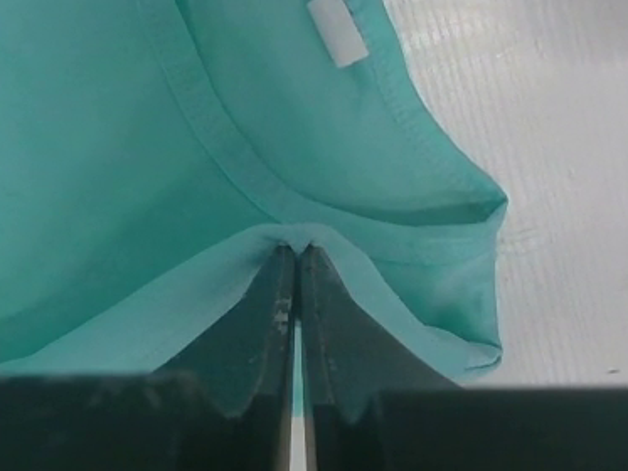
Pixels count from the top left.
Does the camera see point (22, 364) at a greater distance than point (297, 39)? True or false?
true
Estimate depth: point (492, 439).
33 mm
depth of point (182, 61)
239 mm
